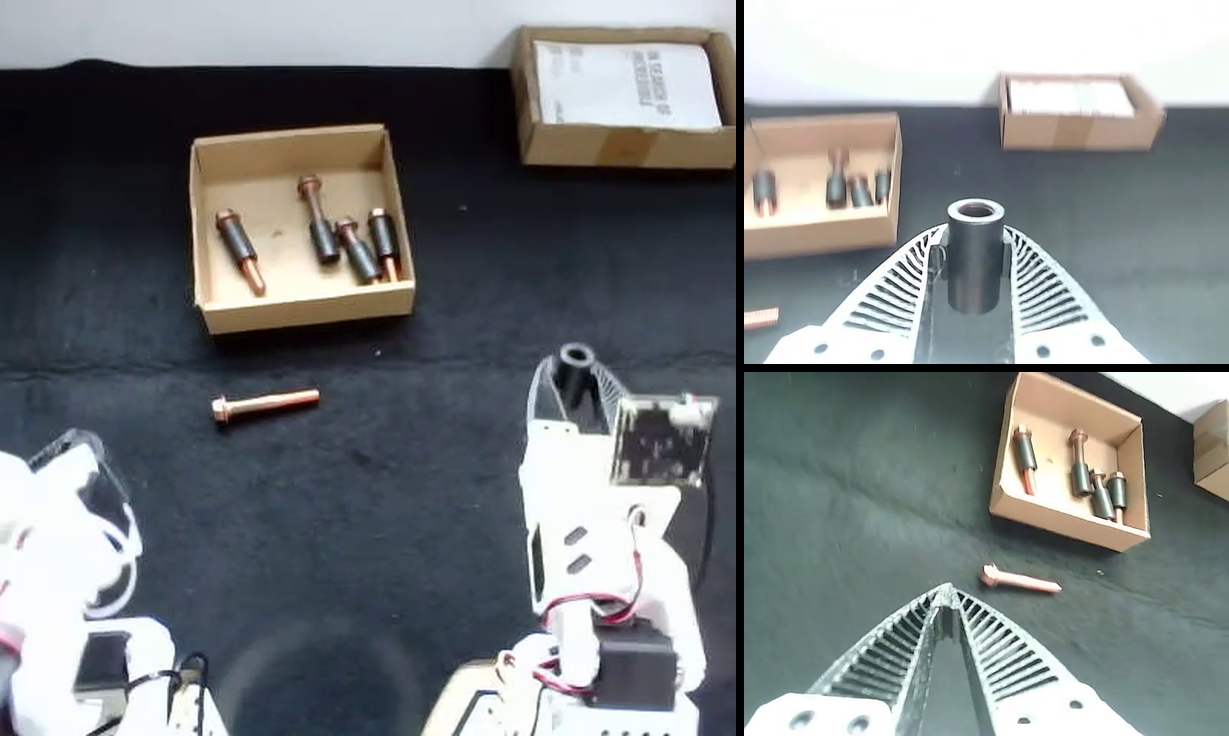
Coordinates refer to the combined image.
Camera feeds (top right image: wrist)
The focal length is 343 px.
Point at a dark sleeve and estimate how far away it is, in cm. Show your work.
Pixel: (973, 255)
Edges: (947, 255), (1002, 256)
Apparent span = √((1002 − 947)² + (256 − 255)²) = 55 px
True span ≈ 2.0 cm
Distance = focal length × true span ÷ apparent span = 343 × 2.0 ÷ 55 = 12.5 cm
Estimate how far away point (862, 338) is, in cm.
7.6
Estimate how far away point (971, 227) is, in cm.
11.2
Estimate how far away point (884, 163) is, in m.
0.390
